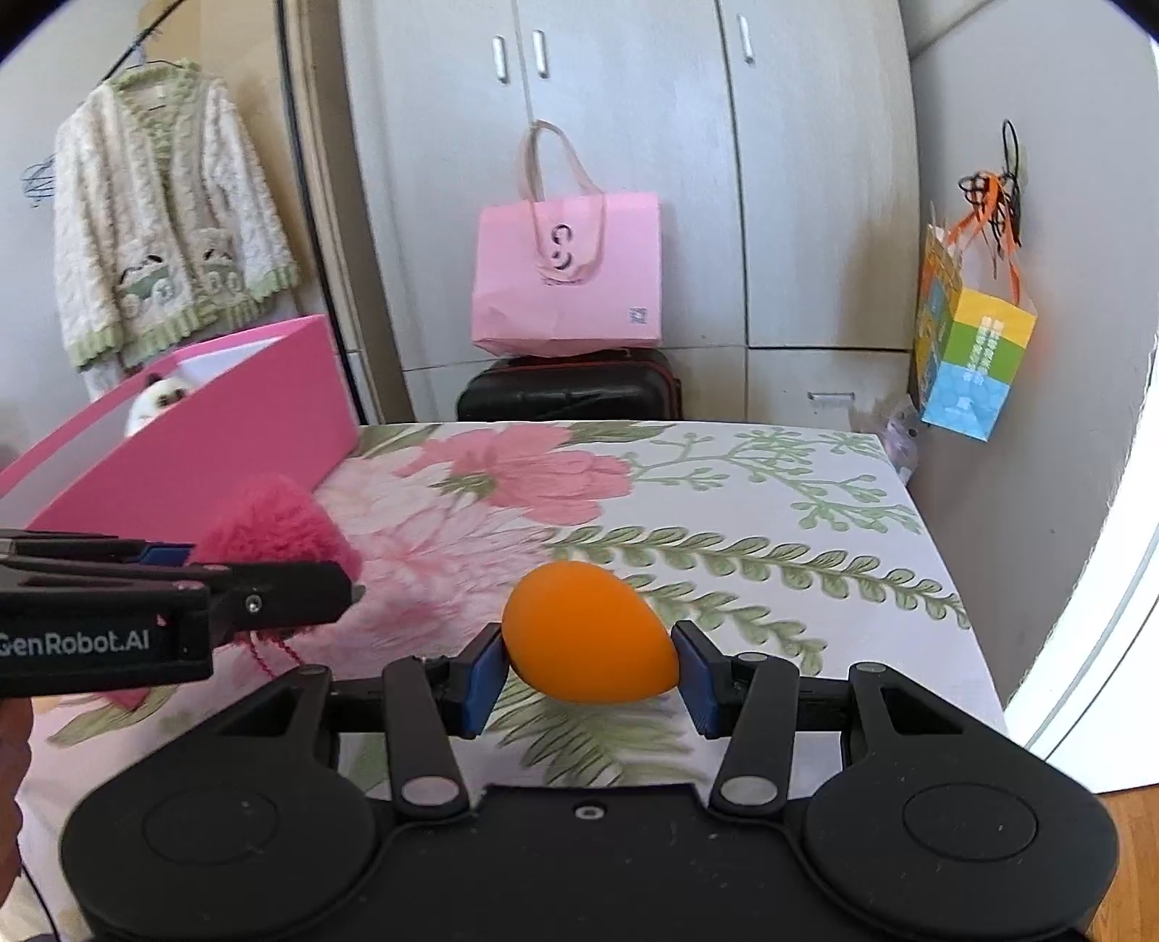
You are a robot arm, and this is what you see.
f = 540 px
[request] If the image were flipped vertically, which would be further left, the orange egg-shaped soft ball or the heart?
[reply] the heart
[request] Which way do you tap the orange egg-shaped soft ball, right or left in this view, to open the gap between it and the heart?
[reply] right
